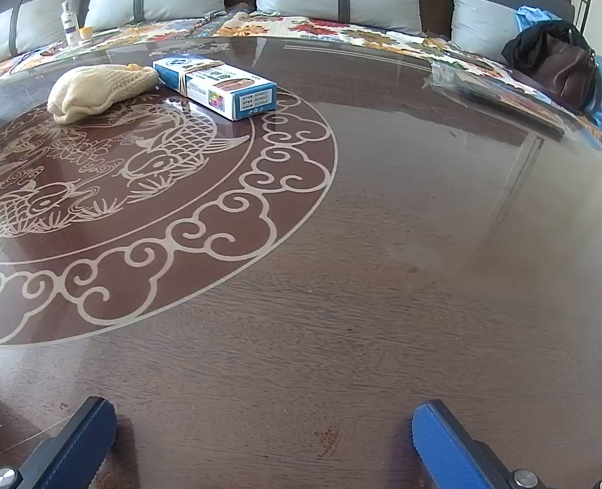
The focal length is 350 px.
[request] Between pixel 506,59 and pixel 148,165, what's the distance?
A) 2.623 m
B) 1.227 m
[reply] B
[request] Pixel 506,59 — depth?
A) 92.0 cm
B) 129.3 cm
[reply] A
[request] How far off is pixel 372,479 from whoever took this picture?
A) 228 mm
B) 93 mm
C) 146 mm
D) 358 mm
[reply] B
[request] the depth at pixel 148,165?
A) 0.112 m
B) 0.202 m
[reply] B
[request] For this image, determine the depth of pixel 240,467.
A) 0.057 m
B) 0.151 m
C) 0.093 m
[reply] C
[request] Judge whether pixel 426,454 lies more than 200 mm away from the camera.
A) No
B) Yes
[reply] A
